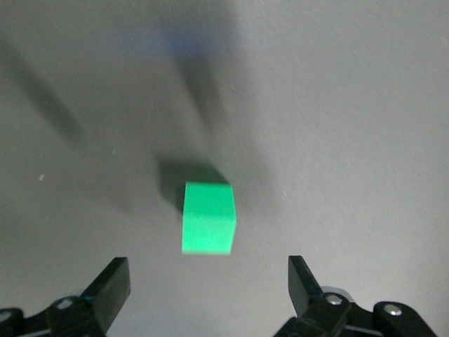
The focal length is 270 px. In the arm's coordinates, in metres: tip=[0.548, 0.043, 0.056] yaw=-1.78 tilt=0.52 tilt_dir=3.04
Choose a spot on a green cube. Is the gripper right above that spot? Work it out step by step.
Green cube: at (209, 217)
Spot straight below the gripper: (208, 237)
Offset right in the image ≈ 0.002 m
Offset up in the image ≈ 0.016 m
Image right, in the arm's axes = (cos(yaw), sin(yaw)) = (cos(-1.78), sin(-1.78)) = (-0.208, -0.978)
Image up, in the arm's axes = (-sin(yaw), cos(yaw)) = (0.978, -0.208)
Move = offset right · image right + offset up · image up = 0.002 · (-0.208, -0.978) + 0.016 · (0.978, -0.208) = (0.015, -0.005) m
New position = tip + move = (0.548, 0.043) + (0.015, -0.005) = (0.563, 0.038) m
Distance to move = √(0.015² + (-0.005)²) = 0.016 m
Lined up (within 0.02 m)? 0.016 < 0.02, so yes
